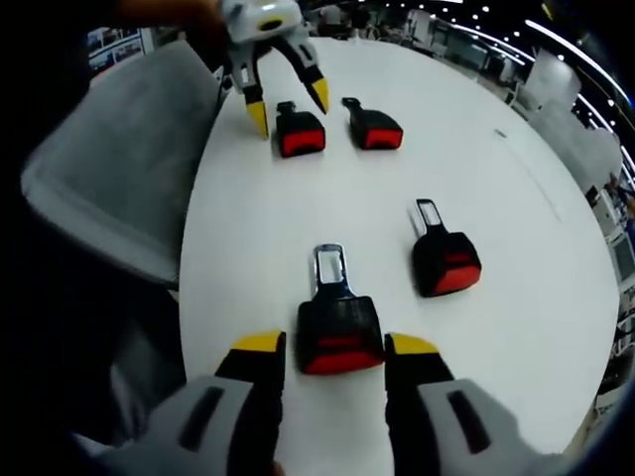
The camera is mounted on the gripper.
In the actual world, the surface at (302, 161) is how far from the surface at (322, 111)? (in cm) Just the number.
9.0
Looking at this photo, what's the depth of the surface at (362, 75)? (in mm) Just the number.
391
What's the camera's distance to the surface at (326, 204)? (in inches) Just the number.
7.2
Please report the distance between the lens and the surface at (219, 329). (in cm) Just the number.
13.0
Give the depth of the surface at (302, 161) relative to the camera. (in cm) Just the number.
21.2
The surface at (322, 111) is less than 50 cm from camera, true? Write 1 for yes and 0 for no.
1
